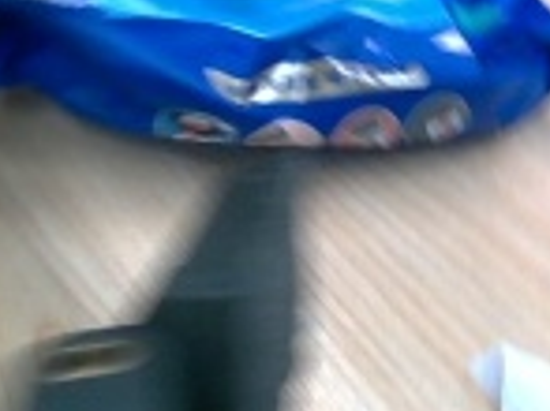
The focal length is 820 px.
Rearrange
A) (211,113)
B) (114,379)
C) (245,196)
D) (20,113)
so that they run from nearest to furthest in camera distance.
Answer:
(114,379) → (245,196) → (211,113) → (20,113)

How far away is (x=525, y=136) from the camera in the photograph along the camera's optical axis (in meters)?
0.270

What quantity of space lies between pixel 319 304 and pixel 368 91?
0.058 m

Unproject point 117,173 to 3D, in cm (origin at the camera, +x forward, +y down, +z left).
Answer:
(22.8, -0.9, 4.1)

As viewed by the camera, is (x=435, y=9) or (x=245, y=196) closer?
(x=245, y=196)

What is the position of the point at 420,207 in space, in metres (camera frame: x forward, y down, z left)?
(0.236, 0.001, -0.043)

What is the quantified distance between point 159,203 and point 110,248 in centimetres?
2.0

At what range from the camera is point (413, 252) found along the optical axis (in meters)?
0.224

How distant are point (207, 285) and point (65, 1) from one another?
0.520 feet

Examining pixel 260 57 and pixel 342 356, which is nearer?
pixel 342 356

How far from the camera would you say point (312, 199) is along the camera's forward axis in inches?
9.14

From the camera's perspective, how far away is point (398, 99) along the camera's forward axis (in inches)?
8.67

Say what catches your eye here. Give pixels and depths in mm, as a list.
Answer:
- blue snack bag (263, 35): 222 mm

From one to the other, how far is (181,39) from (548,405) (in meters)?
0.132

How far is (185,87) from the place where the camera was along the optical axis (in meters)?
0.210

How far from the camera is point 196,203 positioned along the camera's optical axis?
225 millimetres

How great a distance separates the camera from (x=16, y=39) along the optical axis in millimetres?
217

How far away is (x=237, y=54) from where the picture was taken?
0.713 feet
